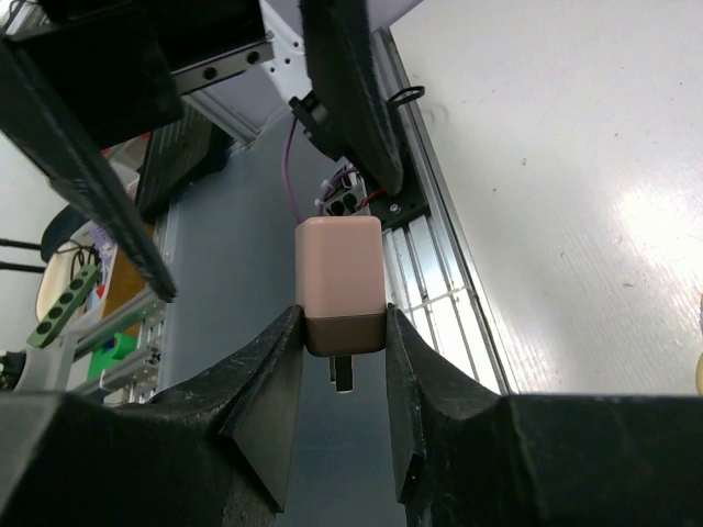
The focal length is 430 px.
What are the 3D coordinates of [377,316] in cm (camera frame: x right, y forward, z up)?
(0.5, 13.6, -1.7)

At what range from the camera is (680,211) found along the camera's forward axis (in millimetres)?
338

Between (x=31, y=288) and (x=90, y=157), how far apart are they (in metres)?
2.291

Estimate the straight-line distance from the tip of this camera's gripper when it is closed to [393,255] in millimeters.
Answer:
339

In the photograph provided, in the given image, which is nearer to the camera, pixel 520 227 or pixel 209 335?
pixel 520 227

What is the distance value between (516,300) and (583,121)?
193 millimetres

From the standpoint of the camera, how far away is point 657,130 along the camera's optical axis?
37.5cm

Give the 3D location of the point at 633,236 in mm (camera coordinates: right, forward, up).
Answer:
(224, 351, 20)

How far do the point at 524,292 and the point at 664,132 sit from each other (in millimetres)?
183

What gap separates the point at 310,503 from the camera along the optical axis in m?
0.075

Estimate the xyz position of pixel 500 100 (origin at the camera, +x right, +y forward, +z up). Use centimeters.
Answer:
(16.1, 49.5, 18.5)

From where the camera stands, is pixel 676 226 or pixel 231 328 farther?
pixel 231 328

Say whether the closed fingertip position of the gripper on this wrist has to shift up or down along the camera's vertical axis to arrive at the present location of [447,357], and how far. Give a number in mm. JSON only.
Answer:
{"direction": "down", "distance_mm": 71}

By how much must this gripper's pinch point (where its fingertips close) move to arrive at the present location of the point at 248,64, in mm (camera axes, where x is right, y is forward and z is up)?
(-44, 39, 105)

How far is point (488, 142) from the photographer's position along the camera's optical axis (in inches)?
18.90

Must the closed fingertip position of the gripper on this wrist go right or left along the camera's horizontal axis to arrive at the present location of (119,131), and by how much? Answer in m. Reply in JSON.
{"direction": "left", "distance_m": 0.090}

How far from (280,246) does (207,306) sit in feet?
0.528

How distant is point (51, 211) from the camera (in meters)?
2.274

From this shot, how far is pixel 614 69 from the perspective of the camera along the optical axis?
42.4 cm

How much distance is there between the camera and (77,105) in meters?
0.154

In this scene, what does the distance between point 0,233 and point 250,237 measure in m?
2.088

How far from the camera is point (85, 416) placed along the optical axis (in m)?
0.034

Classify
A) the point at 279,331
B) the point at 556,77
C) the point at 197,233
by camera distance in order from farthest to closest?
the point at 197,233 > the point at 556,77 > the point at 279,331

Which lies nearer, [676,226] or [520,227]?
[676,226]

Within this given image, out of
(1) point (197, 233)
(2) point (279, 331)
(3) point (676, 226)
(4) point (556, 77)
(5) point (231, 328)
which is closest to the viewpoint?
(2) point (279, 331)

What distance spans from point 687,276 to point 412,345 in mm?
312

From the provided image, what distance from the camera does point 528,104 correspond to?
0.468m
